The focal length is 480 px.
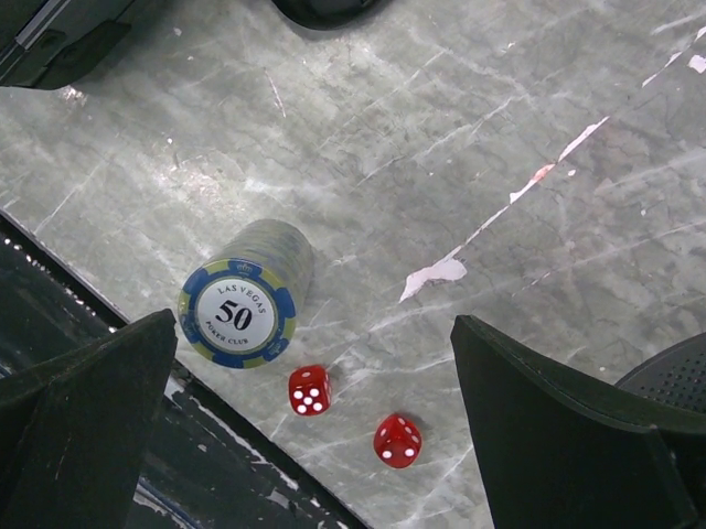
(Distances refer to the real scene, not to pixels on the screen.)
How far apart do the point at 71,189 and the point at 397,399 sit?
0.18 m

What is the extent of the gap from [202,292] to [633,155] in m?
0.18

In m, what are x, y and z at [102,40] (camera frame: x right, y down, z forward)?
(-0.095, -0.085, 0.175)

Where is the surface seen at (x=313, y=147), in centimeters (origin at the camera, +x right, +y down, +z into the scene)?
(-1.7, -5.0, 20.5)

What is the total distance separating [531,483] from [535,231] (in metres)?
0.14

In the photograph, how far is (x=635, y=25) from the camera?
0.19 metres

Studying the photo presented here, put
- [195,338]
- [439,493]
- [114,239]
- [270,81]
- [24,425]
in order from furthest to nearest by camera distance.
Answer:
[439,493] → [114,239] → [270,81] → [195,338] → [24,425]

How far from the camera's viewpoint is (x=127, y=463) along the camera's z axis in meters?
0.11

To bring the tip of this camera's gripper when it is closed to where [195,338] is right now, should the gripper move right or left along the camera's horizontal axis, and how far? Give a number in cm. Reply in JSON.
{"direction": "left", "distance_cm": 4.0}

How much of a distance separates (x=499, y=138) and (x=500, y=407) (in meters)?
0.13

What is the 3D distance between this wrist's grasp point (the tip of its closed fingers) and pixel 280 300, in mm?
14

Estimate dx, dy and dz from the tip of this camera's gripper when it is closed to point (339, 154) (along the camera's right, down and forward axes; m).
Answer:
(0.007, -0.065, 0.057)

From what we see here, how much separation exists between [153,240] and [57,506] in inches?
5.91

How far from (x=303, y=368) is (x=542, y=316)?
0.12 m

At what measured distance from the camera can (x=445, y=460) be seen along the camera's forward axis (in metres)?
0.25

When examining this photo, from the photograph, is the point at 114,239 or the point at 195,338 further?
the point at 114,239

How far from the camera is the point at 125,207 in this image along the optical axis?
215 millimetres

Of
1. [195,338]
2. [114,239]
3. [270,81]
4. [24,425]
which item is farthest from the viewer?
[114,239]

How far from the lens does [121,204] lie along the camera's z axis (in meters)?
0.21

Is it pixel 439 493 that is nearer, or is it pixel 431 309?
pixel 431 309

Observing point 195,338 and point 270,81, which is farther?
point 270,81

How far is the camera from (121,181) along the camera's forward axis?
211 mm

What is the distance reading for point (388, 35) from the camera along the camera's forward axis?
192 millimetres

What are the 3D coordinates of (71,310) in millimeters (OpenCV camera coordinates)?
(-140, 23, 229)

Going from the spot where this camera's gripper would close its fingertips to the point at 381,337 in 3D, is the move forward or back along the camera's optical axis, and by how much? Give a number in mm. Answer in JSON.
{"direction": "forward", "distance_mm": 82}

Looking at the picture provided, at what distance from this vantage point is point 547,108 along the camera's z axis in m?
0.20

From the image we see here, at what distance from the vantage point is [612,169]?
0.675 feet
